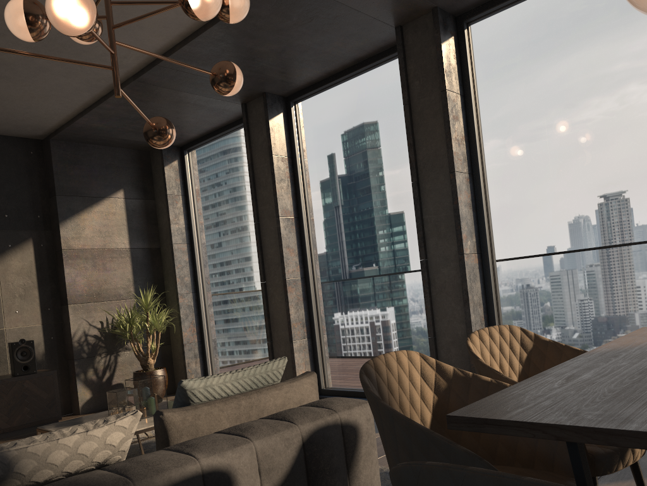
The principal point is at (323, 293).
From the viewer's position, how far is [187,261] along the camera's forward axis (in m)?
6.81

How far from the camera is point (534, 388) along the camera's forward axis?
1274 mm

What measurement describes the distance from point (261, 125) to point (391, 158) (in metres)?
1.46

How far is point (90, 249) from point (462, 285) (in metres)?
4.28

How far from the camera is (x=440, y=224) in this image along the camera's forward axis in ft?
13.8

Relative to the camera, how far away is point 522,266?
4.07 metres

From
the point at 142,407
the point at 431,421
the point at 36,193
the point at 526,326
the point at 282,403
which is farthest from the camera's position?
the point at 36,193

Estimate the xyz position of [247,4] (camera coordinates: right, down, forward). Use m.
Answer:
(-0.37, -1.41, 2.71)

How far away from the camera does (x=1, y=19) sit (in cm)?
369

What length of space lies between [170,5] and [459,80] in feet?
7.95

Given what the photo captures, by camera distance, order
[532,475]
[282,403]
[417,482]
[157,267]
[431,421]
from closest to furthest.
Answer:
1. [417,482]
2. [532,475]
3. [431,421]
4. [282,403]
5. [157,267]

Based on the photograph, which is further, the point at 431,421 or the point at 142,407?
the point at 142,407

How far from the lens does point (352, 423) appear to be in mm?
2179

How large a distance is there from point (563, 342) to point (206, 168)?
445 cm

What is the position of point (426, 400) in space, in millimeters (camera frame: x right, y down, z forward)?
(319, 329, 1734)

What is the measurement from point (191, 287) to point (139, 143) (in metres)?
1.79

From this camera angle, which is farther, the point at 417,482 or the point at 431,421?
the point at 431,421

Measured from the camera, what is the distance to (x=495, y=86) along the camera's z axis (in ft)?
13.4

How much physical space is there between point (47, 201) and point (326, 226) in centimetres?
322

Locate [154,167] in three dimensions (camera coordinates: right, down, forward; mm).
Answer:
(-2083, -1561, 6876)

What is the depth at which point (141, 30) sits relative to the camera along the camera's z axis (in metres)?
4.03

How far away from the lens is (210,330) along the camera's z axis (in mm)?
6800

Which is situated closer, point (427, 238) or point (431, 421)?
point (431, 421)
